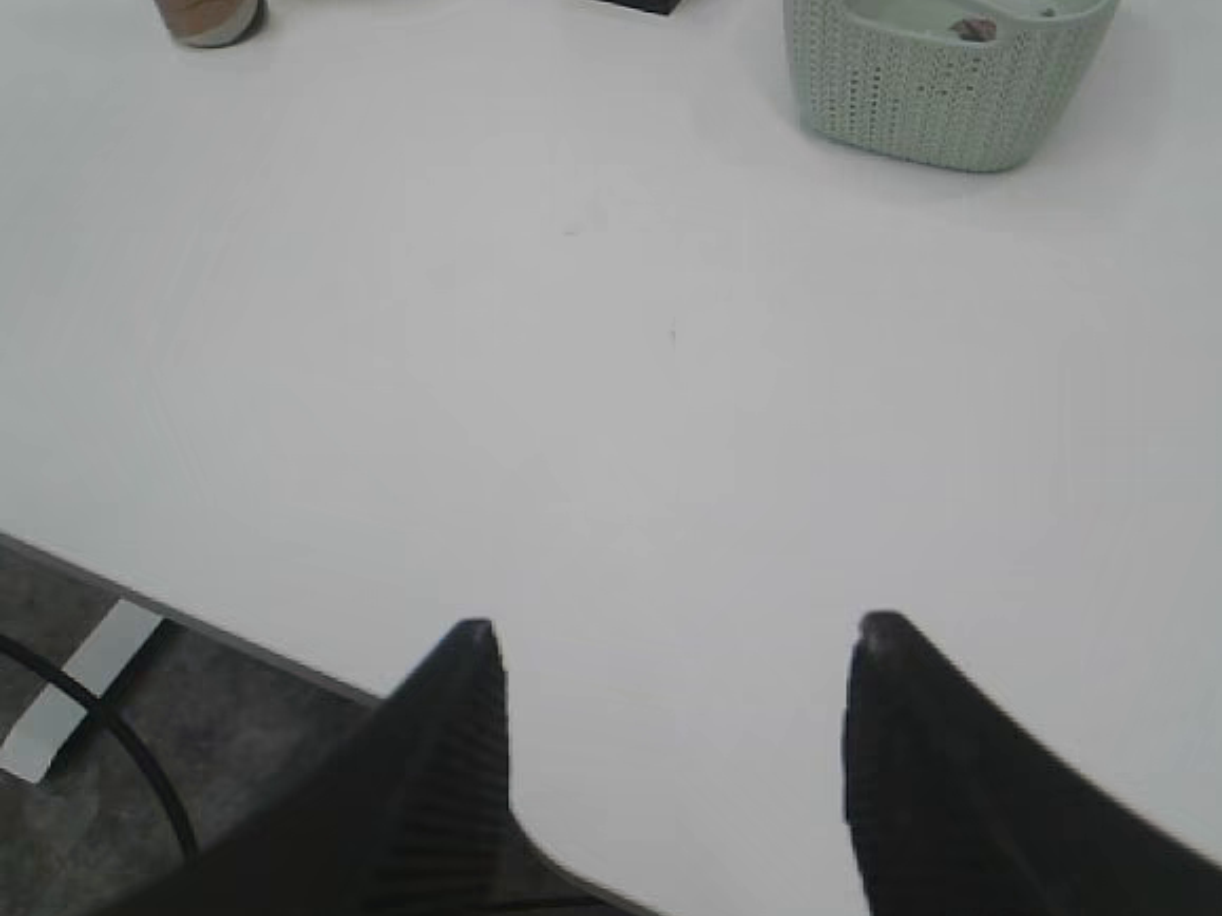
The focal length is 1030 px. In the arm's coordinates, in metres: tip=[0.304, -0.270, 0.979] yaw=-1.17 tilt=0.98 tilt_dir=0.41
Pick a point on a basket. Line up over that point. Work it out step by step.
Basket: at (889, 83)
Spot straight below the gripper: (670, 903)
Offset right in the image ≈ 0.106 m
Offset up in the image ≈ 0.343 m
Image right, in the arm's axes = (cos(yaw), sin(yaw)) = (cos(-1.17), sin(-1.17)) = (0.390, -0.921)
Image up, in the arm's axes = (-sin(yaw), cos(yaw)) = (0.921, 0.390)
Move = offset right · image right + offset up · image up = 0.106 · (0.390, -0.921) + 0.343 · (0.921, 0.390) = (0.357, 0.036) m
New position = tip + move = (0.304, -0.270) + (0.357, 0.036) = (0.661, -0.234) m
Distance to move = √(0.357² + 0.036²) = 0.359 m
Lined up before the move (within 0.02 m)? 0.359 ≥ 0.02, so no
